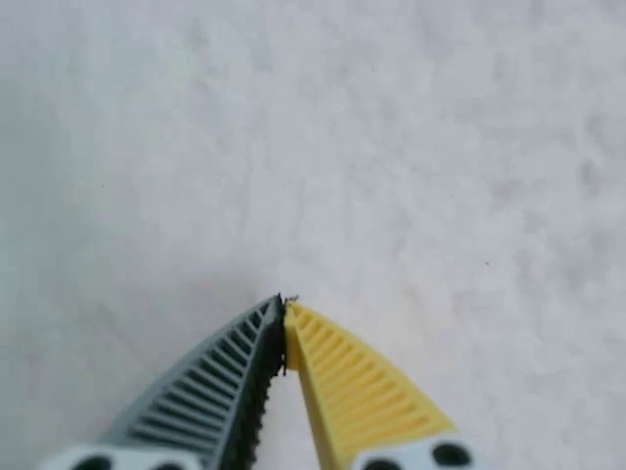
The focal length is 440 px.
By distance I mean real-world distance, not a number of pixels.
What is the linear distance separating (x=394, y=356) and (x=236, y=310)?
52 mm

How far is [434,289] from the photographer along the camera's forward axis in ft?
0.46

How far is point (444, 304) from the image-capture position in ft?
0.46

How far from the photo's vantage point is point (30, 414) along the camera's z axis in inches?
5.44

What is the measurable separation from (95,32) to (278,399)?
0.14 metres

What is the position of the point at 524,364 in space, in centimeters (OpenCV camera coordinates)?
(6.4, 3.9, 13.6)

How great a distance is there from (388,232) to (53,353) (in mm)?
114

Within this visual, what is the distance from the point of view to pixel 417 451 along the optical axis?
0.07 m

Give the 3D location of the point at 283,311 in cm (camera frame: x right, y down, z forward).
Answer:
(-0.9, 2.2, 13.1)

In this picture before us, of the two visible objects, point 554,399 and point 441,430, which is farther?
point 554,399

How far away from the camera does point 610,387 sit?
0.13 m

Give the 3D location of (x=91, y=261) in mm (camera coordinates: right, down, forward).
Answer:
(-73, 8, 145)

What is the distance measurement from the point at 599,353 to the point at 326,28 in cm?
13.9

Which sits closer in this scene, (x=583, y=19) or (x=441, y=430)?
(x=441, y=430)

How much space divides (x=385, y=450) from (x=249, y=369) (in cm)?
3.5

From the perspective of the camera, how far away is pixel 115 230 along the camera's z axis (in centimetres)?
14.7

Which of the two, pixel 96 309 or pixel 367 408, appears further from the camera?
pixel 96 309

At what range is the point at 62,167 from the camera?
0.15 metres

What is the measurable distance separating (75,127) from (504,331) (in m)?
0.16

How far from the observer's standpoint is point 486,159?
0.15 metres

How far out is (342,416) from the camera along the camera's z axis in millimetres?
87
